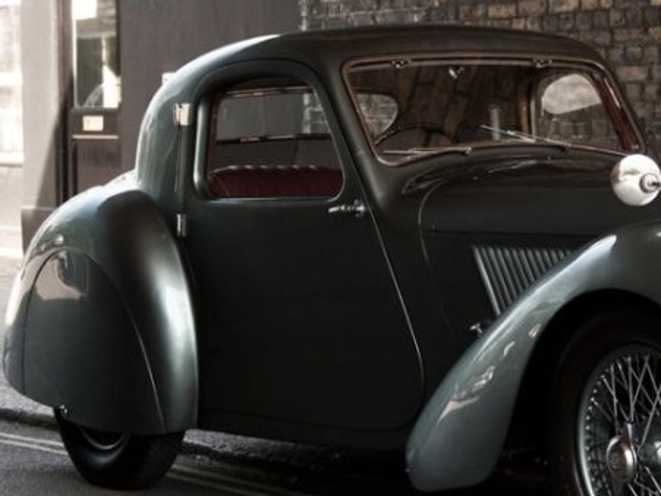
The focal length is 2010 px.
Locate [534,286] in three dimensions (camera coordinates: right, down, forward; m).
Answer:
(0.56, 0.11, 5.48)

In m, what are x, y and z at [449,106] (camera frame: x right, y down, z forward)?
(0.40, -0.47, 6.71)

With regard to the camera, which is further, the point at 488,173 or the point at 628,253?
the point at 488,173

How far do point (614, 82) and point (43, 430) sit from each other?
3.26 m

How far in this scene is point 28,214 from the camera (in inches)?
643

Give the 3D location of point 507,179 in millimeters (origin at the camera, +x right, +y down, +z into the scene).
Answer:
(546, -210, 6169)

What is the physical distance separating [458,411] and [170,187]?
1903mm

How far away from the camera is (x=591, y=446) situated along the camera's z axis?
17.5 ft

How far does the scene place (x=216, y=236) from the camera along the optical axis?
6.86m

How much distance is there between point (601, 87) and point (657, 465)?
2.23 m

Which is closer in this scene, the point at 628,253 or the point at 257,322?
the point at 628,253

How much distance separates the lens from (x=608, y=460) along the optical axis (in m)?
5.23

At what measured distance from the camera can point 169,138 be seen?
717 cm

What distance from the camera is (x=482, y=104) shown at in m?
6.78

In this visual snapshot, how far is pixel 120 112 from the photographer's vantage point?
51.1 feet

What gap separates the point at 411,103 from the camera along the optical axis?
665cm

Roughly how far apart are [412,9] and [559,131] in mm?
5084

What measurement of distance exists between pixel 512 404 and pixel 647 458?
0.47 metres

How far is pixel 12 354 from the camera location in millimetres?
7589

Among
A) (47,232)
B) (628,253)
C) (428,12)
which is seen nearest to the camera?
(628,253)

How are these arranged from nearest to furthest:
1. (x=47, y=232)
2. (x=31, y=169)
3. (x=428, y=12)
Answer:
(x=47, y=232)
(x=428, y=12)
(x=31, y=169)

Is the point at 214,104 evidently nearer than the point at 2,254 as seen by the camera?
Yes

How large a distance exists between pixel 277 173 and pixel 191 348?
0.66 meters
